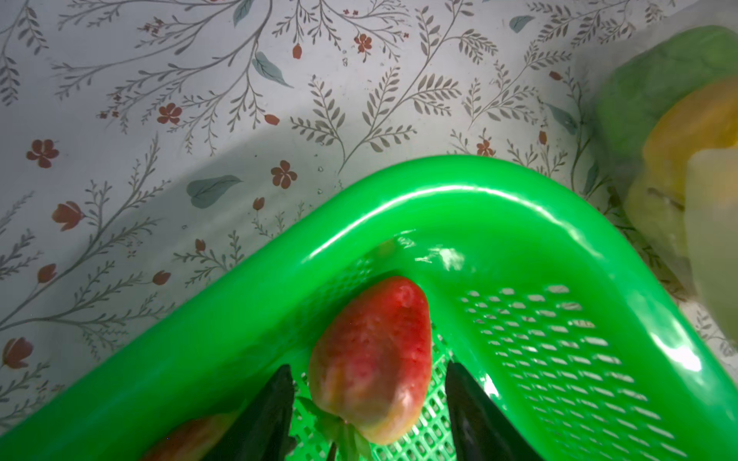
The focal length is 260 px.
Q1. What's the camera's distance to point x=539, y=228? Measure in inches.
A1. 3.3 inches.

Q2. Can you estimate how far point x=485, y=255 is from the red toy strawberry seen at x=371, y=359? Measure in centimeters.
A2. It's about 6.4 centimeters.

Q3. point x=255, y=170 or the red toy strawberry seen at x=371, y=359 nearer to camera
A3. That's the red toy strawberry seen at x=371, y=359.

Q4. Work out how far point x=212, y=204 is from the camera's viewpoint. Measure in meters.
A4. 0.163 meters or so.

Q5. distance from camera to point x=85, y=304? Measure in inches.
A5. Looks like 5.9 inches.

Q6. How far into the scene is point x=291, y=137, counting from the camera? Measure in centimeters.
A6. Close to 17.4 centimeters.

